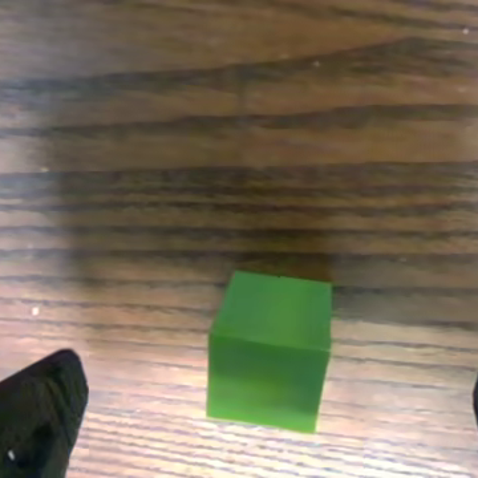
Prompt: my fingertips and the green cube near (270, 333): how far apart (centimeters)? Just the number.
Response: 1.2

